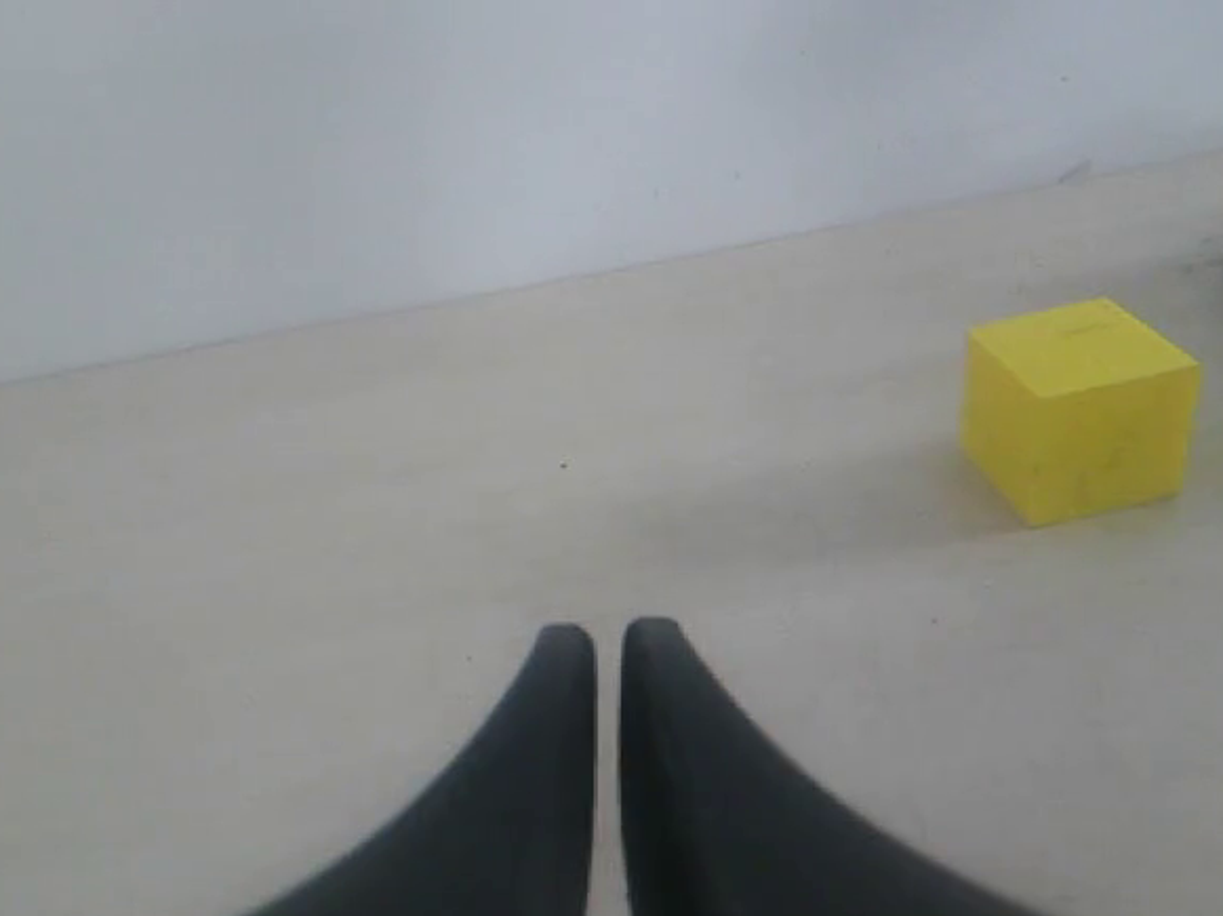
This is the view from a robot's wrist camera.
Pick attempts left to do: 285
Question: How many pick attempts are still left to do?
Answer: 285 pick attempts

Question: I'd like to know the width of the cube at 1078,407. Answer in cm. Return JSON.
Answer: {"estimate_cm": 9.1}

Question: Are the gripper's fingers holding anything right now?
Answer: No, the gripper's fingers are empty.

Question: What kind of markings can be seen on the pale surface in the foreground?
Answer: A few small dark specks

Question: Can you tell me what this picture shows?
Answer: A yellow cube sits on a pale surface near a whitish wall, with two dark gripper fingers reaching in from the bottom.

